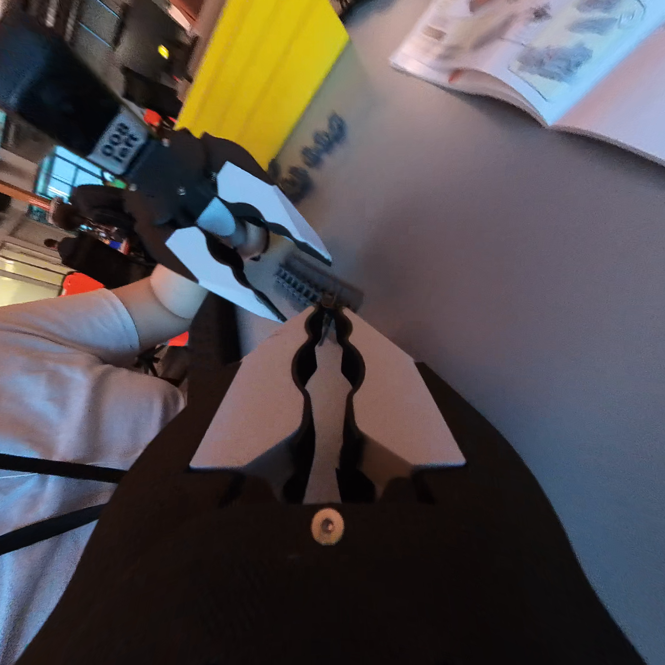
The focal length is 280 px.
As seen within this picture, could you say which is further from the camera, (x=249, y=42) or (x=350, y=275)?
(x=249, y=42)

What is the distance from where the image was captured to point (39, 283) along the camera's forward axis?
4937mm

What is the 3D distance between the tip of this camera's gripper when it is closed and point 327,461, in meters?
0.097

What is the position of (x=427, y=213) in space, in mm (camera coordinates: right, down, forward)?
(58, -73, 171)

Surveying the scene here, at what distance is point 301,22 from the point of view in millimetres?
290

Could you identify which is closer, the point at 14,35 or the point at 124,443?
the point at 14,35

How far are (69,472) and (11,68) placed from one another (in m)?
0.297

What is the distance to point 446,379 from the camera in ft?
0.446

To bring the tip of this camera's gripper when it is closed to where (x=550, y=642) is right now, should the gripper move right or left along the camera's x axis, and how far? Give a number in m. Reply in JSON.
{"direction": "right", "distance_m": 0.031}

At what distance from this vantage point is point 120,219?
100.63 inches

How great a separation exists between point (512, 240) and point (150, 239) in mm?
228

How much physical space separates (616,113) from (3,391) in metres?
0.492

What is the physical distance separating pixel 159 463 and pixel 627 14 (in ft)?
0.743

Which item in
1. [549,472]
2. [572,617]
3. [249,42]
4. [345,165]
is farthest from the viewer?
[249,42]

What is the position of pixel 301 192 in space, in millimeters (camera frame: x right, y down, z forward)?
(-34, -152, 302)

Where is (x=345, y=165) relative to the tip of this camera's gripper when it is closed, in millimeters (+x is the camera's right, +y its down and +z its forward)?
(13, -138, 100)

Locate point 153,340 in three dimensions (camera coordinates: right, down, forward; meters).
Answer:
(-0.283, 0.012, 0.442)

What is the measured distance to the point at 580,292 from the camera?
10.8 cm

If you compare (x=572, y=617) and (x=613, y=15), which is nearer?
(x=572, y=617)

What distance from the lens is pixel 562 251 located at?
0.379ft

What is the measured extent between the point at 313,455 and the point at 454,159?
8.08 inches

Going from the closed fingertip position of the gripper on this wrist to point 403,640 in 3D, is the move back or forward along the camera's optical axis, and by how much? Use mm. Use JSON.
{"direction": "back", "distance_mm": 115}

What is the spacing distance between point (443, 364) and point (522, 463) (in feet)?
0.252

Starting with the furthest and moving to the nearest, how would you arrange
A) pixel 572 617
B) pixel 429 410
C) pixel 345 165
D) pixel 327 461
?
1. pixel 345 165
2. pixel 327 461
3. pixel 429 410
4. pixel 572 617

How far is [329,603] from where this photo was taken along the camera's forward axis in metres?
0.042

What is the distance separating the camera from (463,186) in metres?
0.158

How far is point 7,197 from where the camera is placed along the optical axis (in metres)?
4.986
